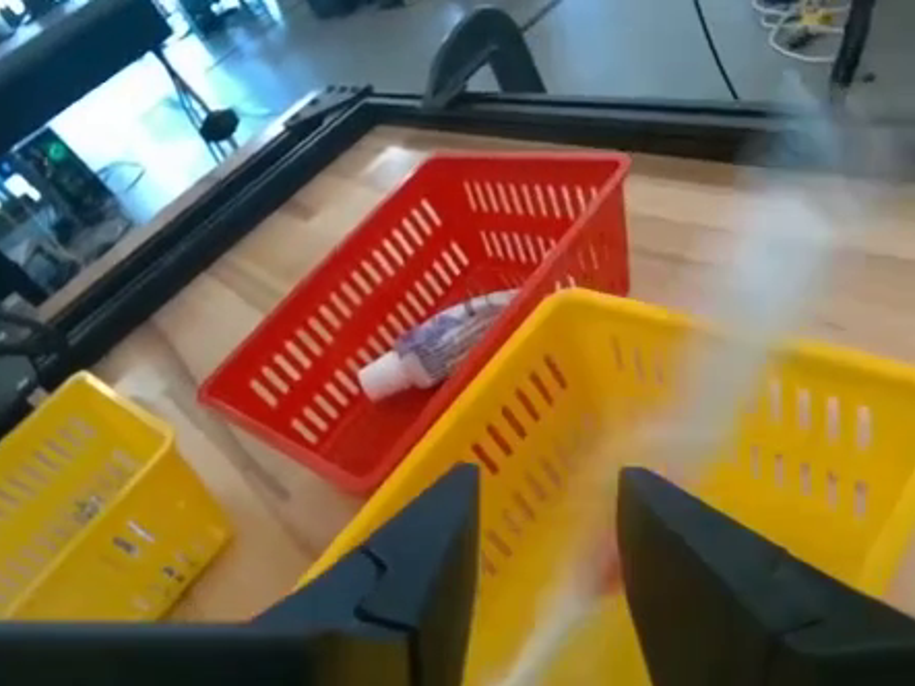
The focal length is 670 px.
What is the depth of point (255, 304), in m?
0.413
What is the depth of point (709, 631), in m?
0.070
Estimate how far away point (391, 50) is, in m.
3.525
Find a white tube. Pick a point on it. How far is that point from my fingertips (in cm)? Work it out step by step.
Where the fingertips would meet: at (560, 490), depth: about 10.9 cm
White tube: at (434, 344), depth: about 27.3 cm
Ahead = object depth - fingertip depth = 27.3 - 10.9 = 16.4 cm
Right of the fingertips: about -3.5 cm
Down from the fingertips: about -3.1 cm
Distance = sqrt(ahead^2 + right^2 + down^2) = sqrt(16.4^2 + (-3.5)^2 + (-3.1)^2) = 17.1 cm
